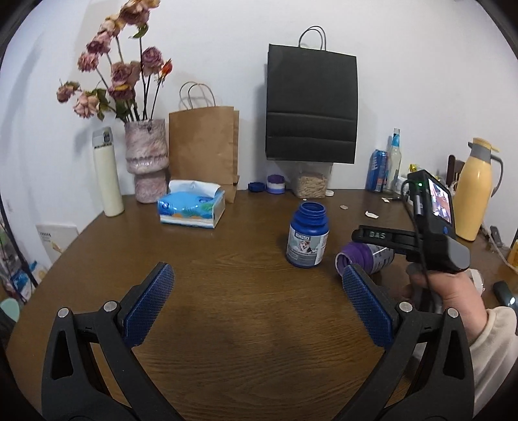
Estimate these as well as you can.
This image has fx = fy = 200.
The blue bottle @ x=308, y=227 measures 5.9 cm across.
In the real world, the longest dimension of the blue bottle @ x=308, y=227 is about 10.6 cm.
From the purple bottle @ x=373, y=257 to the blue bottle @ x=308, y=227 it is 11.2 cm.
